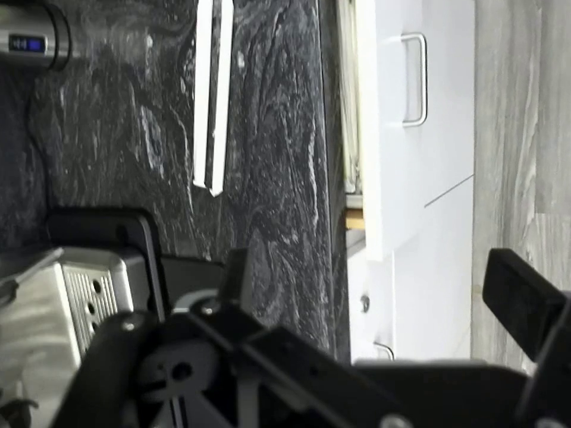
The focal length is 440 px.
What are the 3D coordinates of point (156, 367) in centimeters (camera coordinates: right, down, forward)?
(-3.2, 3.8, 10.8)

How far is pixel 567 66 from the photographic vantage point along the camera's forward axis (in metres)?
1.033

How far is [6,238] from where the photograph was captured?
2.666ft

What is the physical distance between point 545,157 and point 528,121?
100 mm

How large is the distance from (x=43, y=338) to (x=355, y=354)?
0.495 meters

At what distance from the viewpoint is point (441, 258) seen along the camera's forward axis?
2.999 feet

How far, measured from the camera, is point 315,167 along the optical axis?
480 millimetres

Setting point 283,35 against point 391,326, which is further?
point 391,326

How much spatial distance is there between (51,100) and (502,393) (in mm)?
854

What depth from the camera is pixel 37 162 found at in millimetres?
845

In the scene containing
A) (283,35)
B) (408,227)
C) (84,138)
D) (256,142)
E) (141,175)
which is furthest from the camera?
(84,138)

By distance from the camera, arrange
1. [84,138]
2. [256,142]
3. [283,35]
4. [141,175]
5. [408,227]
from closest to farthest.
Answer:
1. [283,35]
2. [256,142]
3. [408,227]
4. [141,175]
5. [84,138]

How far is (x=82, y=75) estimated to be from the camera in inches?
27.52

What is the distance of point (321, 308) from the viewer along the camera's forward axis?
0.522 meters

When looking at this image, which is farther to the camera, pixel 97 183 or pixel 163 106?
pixel 97 183

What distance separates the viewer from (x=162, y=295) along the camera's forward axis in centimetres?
68.9

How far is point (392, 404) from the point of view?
2.90 inches

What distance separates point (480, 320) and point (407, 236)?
848 mm

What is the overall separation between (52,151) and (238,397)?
83.9cm

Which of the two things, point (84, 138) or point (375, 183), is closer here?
point (375, 183)

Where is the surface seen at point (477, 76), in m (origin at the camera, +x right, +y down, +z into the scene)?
(0.506, -0.363, 1.152)

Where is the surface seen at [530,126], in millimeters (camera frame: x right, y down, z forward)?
(620, -222, 1107)

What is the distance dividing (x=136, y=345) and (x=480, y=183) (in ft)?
4.127
